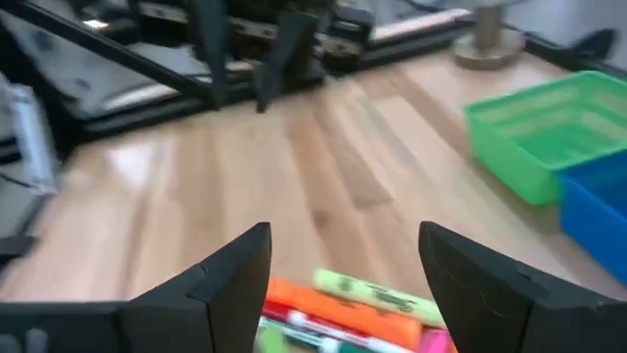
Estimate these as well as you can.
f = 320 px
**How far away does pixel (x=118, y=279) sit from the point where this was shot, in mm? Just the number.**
299

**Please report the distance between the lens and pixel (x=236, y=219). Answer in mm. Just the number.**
334

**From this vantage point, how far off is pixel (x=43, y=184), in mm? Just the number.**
419

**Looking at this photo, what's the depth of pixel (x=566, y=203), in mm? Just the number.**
241

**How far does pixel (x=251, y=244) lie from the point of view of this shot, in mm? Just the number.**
87

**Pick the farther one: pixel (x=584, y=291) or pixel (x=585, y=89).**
pixel (x=585, y=89)

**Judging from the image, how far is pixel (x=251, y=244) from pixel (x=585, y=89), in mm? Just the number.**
407

